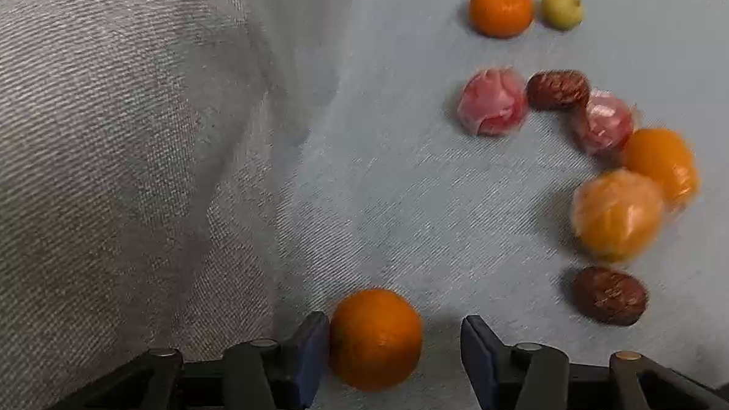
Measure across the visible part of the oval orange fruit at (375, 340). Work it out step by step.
Actual span ≈ 3.3 cm
Edge pixels: (373, 391), (378, 288)
Span in pixels = √((378 − 373)² + (391 − 288)²) = 103 px
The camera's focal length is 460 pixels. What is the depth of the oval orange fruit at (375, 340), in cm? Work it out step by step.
Depth = focal length × actual span / span in pixels = 460 × 3.3 / 103 = 14.7 cm
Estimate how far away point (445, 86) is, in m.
0.239
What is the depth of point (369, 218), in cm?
20.5
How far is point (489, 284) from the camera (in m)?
0.189
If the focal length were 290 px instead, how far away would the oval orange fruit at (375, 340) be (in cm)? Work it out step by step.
Depth = focal length × actual span / span in pixels = 290 × 3.3 / 103 = 9.3 cm
